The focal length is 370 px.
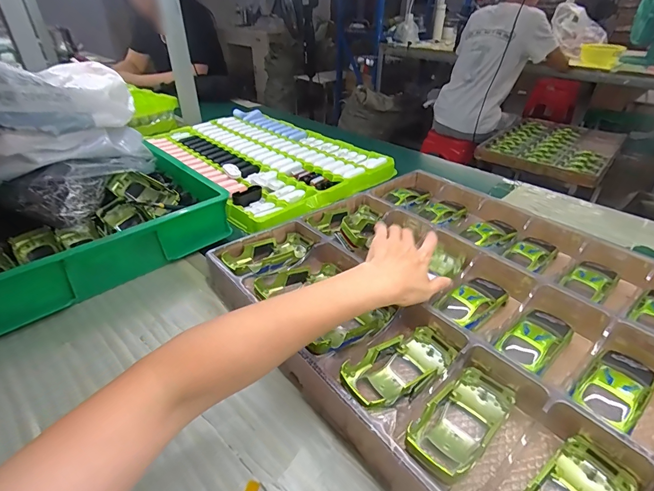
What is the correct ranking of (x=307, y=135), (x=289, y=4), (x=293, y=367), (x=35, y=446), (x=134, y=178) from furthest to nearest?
(x=289, y=4), (x=307, y=135), (x=134, y=178), (x=293, y=367), (x=35, y=446)

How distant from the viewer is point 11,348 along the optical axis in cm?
41.5

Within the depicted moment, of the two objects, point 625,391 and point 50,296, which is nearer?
point 625,391

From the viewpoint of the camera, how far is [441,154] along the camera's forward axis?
2161 mm

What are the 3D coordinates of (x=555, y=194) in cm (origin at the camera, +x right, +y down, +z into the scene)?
(48.0, -10.7, 76.8)

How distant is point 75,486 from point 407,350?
30.5cm

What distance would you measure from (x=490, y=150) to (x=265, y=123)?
39.51 inches

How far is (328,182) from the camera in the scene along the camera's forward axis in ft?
2.458

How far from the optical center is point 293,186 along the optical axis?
0.762 metres

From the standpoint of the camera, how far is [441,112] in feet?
6.564

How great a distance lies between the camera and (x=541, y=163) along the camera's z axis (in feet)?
4.786

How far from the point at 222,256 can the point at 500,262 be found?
1.245 feet

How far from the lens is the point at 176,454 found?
0.322 m

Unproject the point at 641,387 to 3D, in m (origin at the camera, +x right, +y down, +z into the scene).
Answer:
(0.297, 0.134, 0.345)

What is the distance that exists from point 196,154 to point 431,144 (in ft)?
5.421

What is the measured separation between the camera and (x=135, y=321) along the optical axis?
18.55 inches

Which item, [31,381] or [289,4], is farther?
[289,4]

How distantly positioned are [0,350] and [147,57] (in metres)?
1.741

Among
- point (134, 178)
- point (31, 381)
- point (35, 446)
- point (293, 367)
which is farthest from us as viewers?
point (134, 178)

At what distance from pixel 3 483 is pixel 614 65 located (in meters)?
2.415

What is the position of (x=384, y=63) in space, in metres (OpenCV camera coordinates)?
(0.413, -1.306, 2.626)

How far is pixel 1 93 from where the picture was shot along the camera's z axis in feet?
1.514

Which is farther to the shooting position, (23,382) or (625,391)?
(23,382)
